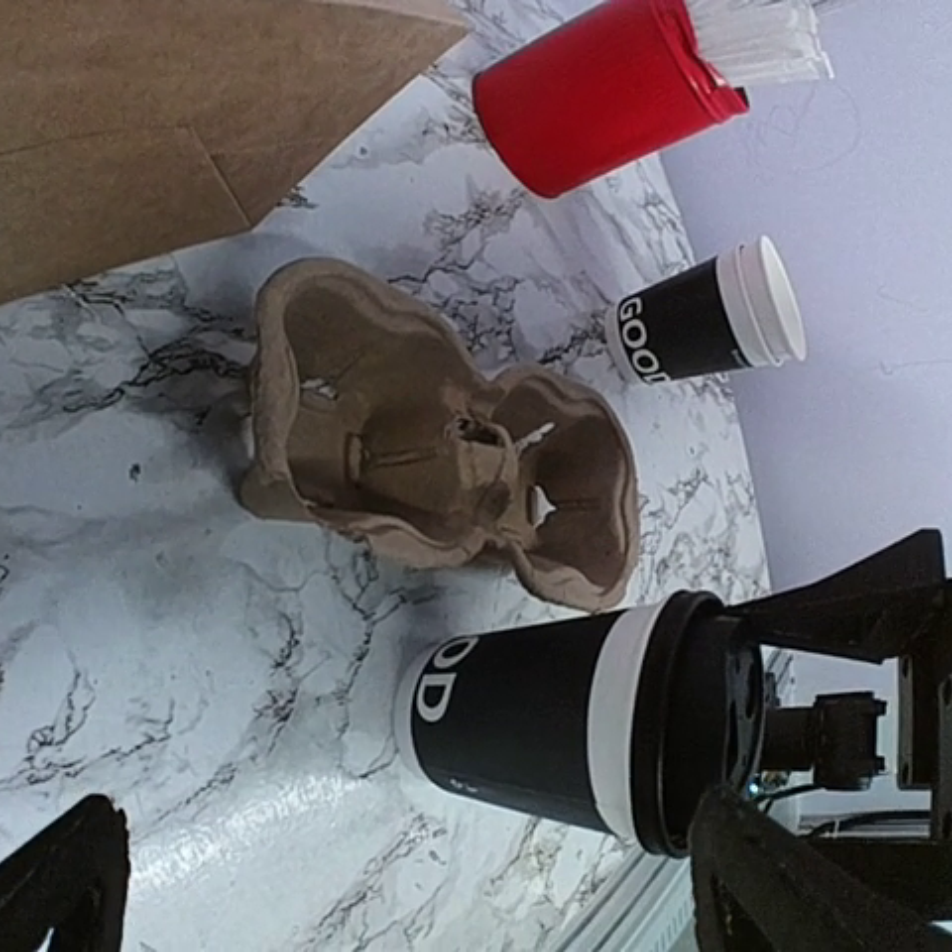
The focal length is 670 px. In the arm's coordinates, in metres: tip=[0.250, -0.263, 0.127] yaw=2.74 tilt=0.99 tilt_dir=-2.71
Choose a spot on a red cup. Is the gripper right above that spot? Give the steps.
Red cup: pixel (615, 84)
Spot straight below the gripper: (116, 742)
Offset right in the picture ≈ 0.204 m
Offset up in the picture ≈ 0.335 m
Picture right, in the arm's axes = (cos(yaw), sin(yaw)) = (cos(2.74), sin(2.74)) = (-0.920, 0.391)
Picture up, in the arm's axes = (-sin(yaw), cos(yaw)) = (-0.391, -0.920)
Move = offset right × picture right + offset up × picture up = 0.204 × (-0.920, 0.391) + 0.335 × (-0.391, -0.920) = (-0.319, -0.228) m
New position = tip + move = (0.250, -0.263) + (-0.319, -0.228) = (-0.069, -0.491) m
Length of the move = √((-0.319)² + (-0.228)²) = 0.392 m
Lined up (within 0.02 m)? 0.392 ≥ 0.02, so no
